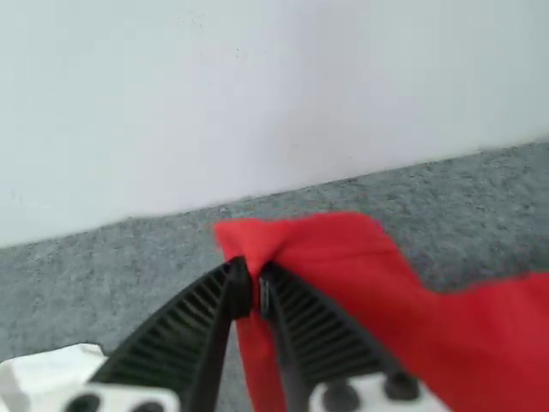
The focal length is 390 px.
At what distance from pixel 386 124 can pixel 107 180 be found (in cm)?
24.9

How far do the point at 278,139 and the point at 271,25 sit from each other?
0.097m

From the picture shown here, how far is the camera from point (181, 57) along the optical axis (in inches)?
10.57

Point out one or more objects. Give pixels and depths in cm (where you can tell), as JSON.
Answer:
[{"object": "white wall", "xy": [256, 87], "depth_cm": 29.2}, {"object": "red shirt", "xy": [342, 258]}]

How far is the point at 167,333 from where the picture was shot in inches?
3.74

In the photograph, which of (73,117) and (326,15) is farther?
(73,117)

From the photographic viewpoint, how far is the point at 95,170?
0.339 metres

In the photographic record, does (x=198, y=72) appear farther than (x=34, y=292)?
No

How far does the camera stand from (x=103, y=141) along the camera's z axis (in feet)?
1.044

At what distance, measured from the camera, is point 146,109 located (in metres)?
0.299

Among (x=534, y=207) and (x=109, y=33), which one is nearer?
(x=109, y=33)

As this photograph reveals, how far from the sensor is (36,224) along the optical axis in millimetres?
373

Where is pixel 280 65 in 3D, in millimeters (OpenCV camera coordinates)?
(6, -102, 280)

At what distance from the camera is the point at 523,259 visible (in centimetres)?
27.8

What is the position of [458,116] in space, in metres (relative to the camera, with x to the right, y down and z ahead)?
(0.159, -0.078, 0.331)

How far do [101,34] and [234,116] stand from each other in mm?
106

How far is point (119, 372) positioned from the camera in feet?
0.269

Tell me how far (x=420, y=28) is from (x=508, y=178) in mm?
139
